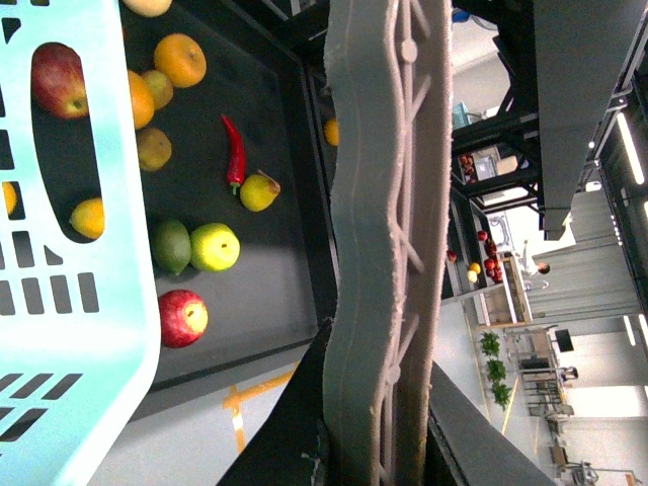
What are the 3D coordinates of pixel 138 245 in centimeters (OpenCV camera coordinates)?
(-10.1, -0.1, 21.8)

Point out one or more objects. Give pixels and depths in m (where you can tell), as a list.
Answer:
- lemon (89, 217)
- tabletop (264, 274)
- green fruit (173, 246): 0.581 m

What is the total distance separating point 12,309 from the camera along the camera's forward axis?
0.241m

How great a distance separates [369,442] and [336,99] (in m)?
0.057

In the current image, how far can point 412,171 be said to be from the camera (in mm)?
69

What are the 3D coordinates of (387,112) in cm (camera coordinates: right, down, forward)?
(1.0, -2.2, 6.5)

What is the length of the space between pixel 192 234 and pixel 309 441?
2.003 feet

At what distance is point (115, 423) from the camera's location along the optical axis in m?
0.192

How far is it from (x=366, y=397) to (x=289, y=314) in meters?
0.805

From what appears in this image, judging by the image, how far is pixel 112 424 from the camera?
7.49 inches

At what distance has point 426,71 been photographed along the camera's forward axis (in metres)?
0.067

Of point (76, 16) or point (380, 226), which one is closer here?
point (380, 226)

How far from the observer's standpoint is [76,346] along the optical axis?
8.98 inches

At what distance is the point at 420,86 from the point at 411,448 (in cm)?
6.0

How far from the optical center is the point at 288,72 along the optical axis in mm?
1027

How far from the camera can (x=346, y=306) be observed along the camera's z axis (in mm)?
67

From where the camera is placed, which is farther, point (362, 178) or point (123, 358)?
point (123, 358)

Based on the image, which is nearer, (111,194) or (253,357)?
(111,194)
